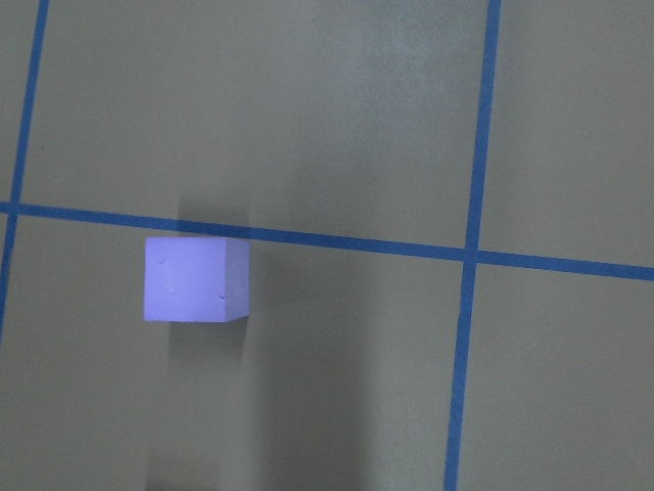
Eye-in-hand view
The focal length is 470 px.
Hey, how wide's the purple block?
80 mm
